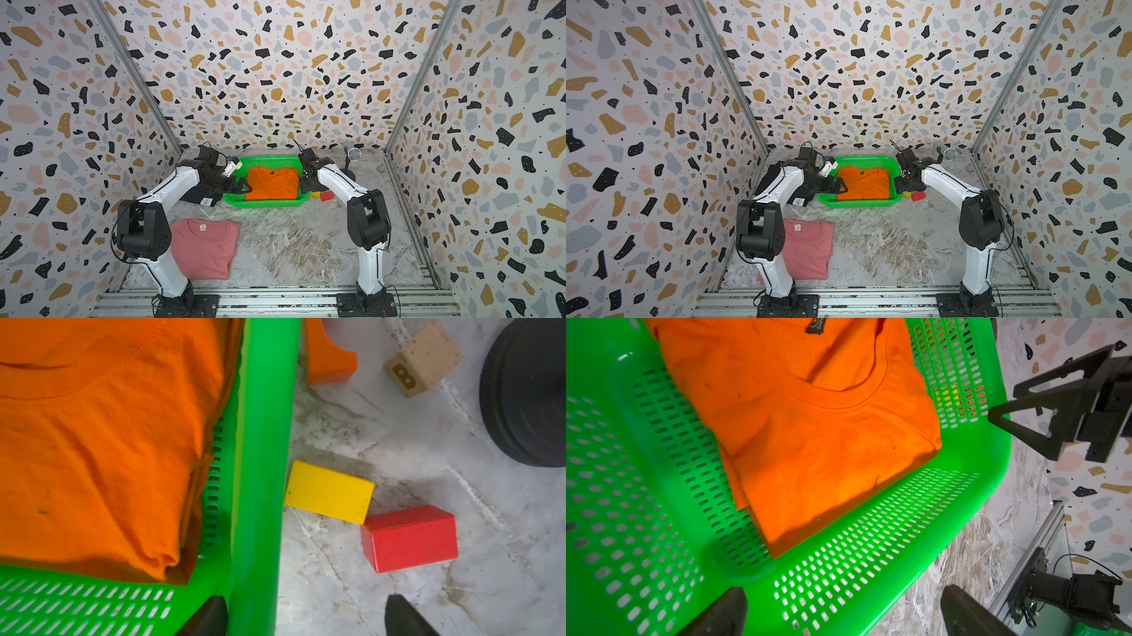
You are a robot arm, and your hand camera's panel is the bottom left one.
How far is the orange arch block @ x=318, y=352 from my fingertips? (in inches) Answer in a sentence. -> The gap between the jaw tips and the orange arch block @ x=318, y=352 is about 5.0 in.
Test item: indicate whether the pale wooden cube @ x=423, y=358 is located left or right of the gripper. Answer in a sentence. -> To bring the tool in line with the pale wooden cube @ x=423, y=358, nudge it right.
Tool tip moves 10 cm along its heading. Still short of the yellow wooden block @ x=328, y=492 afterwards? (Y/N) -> N
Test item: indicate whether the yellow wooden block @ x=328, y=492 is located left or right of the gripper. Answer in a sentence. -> With respect to the fingers, the yellow wooden block @ x=328, y=492 is located on the right.
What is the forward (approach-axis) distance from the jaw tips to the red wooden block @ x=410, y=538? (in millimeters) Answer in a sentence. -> Depth-wise, along the approach, the red wooden block @ x=410, y=538 lies in front of the fingers by 60 mm.
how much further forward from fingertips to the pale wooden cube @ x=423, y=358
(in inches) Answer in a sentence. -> Along the tool axis, the pale wooden cube @ x=423, y=358 sits beyond the tool tip by 3.8 in.
